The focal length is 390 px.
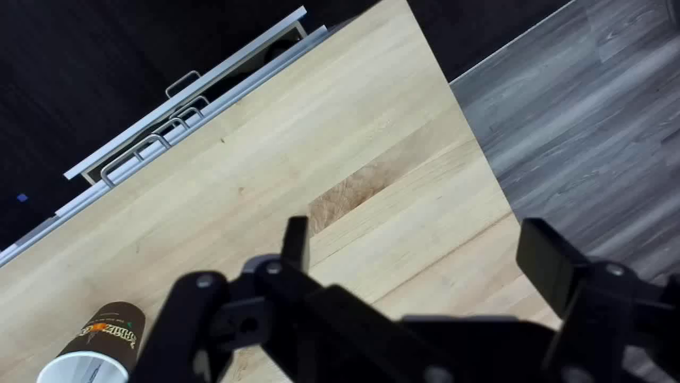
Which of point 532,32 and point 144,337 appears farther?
point 532,32

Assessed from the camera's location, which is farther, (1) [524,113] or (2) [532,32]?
(1) [524,113]

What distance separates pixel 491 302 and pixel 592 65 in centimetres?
128.3

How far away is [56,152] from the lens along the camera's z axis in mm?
1260

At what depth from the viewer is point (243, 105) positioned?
44.9cm

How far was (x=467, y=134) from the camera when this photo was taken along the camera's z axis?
511 millimetres

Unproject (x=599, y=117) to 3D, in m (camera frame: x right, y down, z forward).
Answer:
(1.022, -0.300, 1.549)

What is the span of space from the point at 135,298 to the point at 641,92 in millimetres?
1862

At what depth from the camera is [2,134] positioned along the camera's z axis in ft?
3.966

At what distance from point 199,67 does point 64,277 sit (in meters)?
0.927

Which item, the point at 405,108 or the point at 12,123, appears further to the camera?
the point at 12,123

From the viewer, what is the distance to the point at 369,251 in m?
0.544

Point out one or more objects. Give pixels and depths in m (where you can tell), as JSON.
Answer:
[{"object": "cup", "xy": [109, 332], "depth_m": 0.440}, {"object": "pen", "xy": [95, 373]}]

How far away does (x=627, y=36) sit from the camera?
1450 millimetres

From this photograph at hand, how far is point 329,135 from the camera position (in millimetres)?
479

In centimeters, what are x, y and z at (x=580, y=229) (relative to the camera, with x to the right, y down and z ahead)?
(106.1, 16.1, 173.7)

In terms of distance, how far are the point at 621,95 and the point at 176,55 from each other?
64.82 inches

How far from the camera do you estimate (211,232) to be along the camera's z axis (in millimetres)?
495
